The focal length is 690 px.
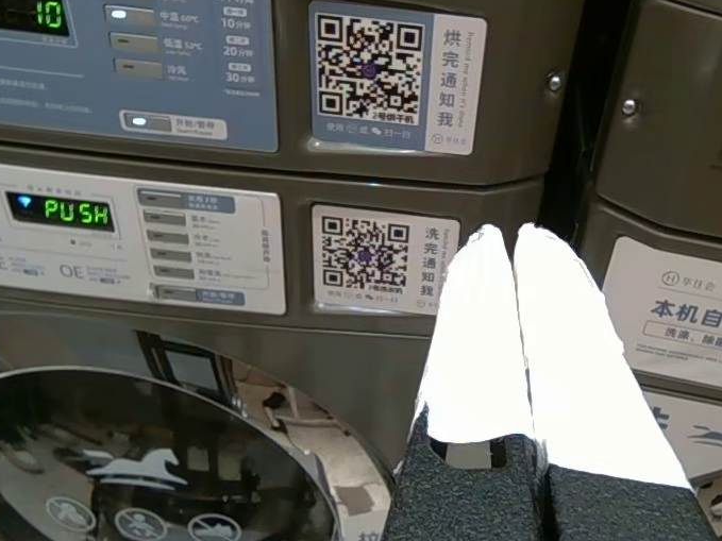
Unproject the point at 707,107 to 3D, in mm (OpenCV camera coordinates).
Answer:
(197, -93, 371)

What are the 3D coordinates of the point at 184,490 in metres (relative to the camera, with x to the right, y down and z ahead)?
(-0.175, 0.223, 0.727)

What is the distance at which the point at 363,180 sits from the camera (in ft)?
1.52

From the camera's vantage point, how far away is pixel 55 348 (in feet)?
2.01

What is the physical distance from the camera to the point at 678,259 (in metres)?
0.43

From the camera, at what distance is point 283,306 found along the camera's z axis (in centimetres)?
53.7

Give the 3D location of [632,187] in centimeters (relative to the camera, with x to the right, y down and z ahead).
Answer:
(17.4, -5.3, 42.5)

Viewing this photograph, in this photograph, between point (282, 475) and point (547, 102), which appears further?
point (282, 475)

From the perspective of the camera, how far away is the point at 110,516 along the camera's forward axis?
2.507 ft

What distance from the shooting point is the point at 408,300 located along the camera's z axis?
1.715 ft

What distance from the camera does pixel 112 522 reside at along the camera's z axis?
771 millimetres

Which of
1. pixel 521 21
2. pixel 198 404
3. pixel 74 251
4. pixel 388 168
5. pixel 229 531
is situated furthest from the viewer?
pixel 229 531

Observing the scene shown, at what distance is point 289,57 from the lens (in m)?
0.42

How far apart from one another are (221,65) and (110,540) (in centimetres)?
58.6

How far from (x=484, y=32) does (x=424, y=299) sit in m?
0.20

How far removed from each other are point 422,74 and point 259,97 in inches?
3.92

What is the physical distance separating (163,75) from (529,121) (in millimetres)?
223

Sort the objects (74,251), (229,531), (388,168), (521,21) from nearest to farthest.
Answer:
1. (521,21)
2. (388,168)
3. (74,251)
4. (229,531)

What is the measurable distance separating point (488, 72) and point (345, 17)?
0.09 metres

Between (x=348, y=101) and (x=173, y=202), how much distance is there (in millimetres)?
143

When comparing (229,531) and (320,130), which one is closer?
(320,130)

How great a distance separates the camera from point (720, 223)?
408 millimetres

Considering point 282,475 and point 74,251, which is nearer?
point 74,251
